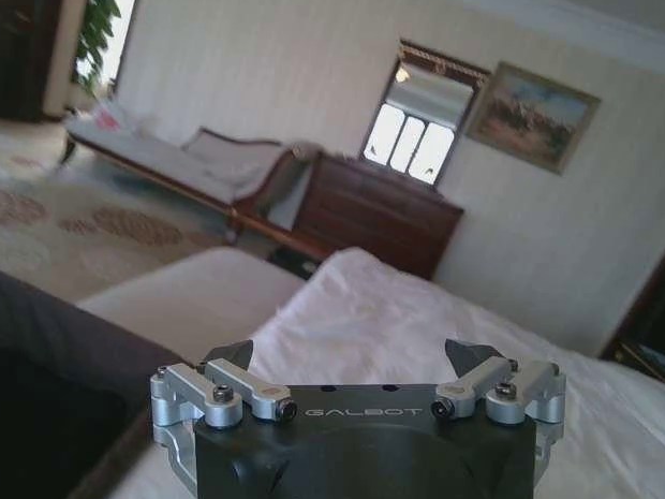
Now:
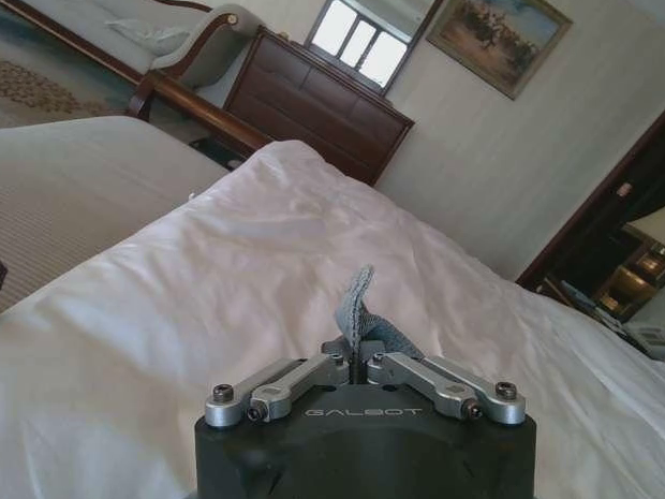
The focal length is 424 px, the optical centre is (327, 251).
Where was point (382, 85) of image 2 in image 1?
[432, 179]
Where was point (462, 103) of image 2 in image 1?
[509, 185]
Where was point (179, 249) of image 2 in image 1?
[277, 351]
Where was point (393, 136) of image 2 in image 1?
[446, 225]
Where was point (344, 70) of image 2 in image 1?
[395, 173]
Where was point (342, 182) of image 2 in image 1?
[396, 281]
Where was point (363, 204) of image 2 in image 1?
[413, 297]
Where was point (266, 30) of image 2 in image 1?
[325, 155]
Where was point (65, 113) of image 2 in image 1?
[173, 244]
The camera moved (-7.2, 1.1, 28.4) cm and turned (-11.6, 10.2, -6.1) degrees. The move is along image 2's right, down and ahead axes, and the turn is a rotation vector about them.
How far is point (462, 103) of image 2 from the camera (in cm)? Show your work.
In image 1: (509, 185)
Lens distortion: small
Corrected for the turn = (509, 185) rotated by (11.6, -10.2, 6.1) degrees = (442, 116)
Shift in x = 442 - 462 = -20 px
Pixels from centre = 442 - 327 = 115 px
Depth = (focal length · move right - pixels from centre · move ahead) / shift = (424 · (-7.2) - 115 · 28.4) / (-20) = (-3052.8 - 3266) / (-20) = -6318.8 / (-20) = 315.9 cm
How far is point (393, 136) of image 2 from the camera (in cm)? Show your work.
In image 1: (446, 225)
Lens distortion: small
Corrected for the turn = (446, 225) rotated by (11.6, -10.2, 6.1) degrees = (377, 148)
Shift in x = 377 - 393 = -16 px
Pixels from centre = 377 - 327 = 50 px
Depth = (focal length · move right - pixels from centre · move ahead) / shift = (424 · (-7.2) - 50 · 28.4) / (-16) = (-3052.8 - 1420) / (-16) = -4472.8 / (-16) = 279.6 cm
